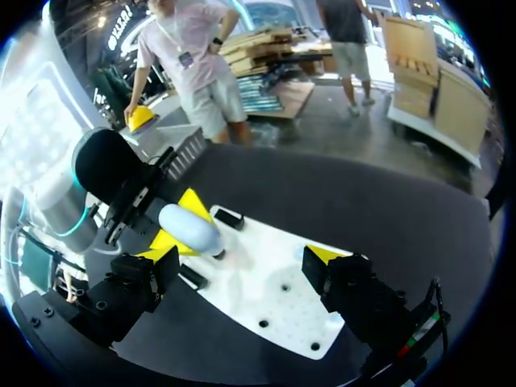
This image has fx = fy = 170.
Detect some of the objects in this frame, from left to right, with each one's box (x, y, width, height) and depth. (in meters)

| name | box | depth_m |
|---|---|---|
| white perforated board | [181, 218, 170, 142] | 0.221 |
| wooden plank | [247, 82, 67, 37] | 1.826 |
| cardboard box | [322, 56, 17, 17] | 1.994 |

